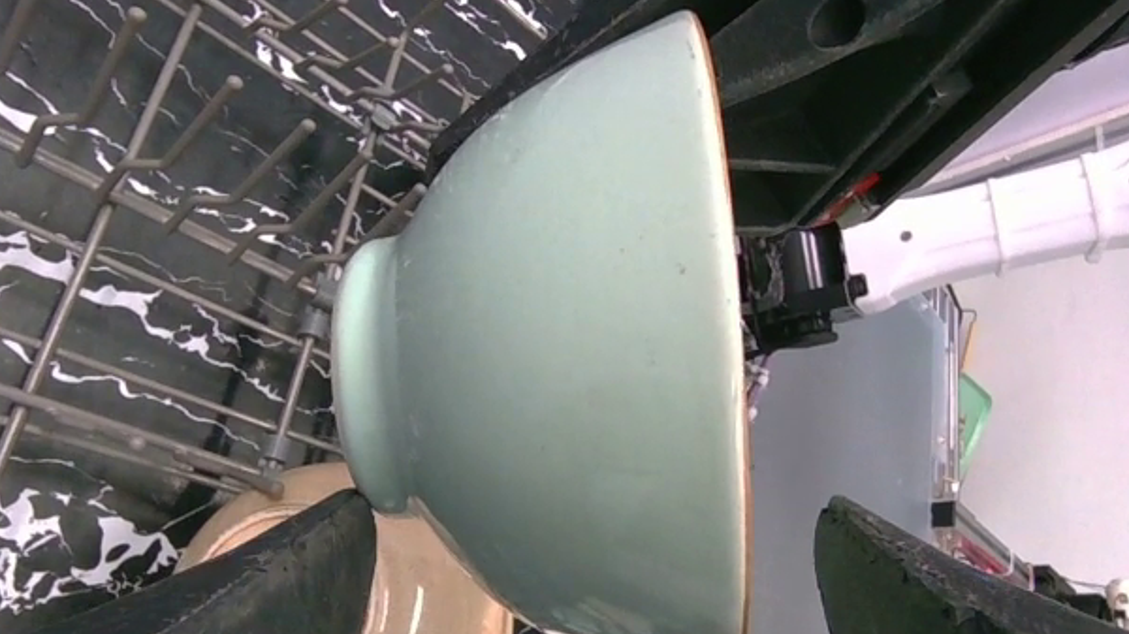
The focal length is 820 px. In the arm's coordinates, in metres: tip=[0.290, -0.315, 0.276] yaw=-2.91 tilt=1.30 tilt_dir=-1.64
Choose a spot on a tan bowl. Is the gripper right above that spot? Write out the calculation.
Tan bowl: at (439, 629)
Spot straight below the gripper: (119, 579)
Offset right in the image ≈ 0.049 m
Offset up in the image ≈ -0.020 m
Image right, in the arm's axes = (cos(yaw), sin(yaw)) = (cos(-2.91), sin(-2.91)) = (-0.973, -0.230)
Image up, in the arm's axes = (-sin(yaw), cos(yaw)) = (0.230, -0.973)
Move = offset right × image right + offset up × image up = 0.049 × (-0.973, -0.230) + (-0.020) × (0.230, -0.973) = (-0.052, 0.008) m
New position = tip + move = (0.290, -0.315) + (-0.052, 0.008) = (0.238, -0.307) m
Distance to move = √((-0.052)² + 0.008²) = 0.053 m
Lined up (within 0.02 m)? 0.053 ≥ 0.02, so no
